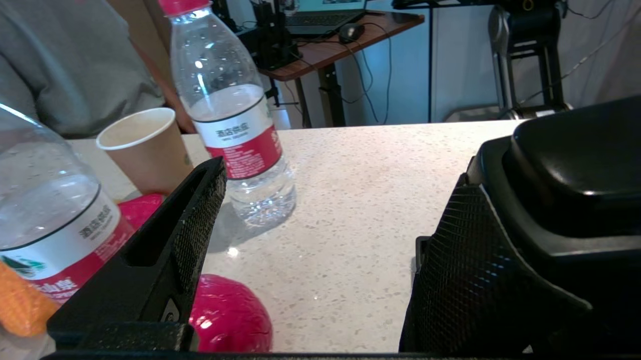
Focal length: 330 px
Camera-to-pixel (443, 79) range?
approx. 153.8 cm
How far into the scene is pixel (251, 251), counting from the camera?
approx. 29.9 cm
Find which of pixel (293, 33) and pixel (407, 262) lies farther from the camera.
pixel (293, 33)
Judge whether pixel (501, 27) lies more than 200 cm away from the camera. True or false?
false
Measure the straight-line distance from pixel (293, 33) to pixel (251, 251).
approx. 94.3 cm
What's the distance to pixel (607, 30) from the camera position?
approx. 111.4 cm
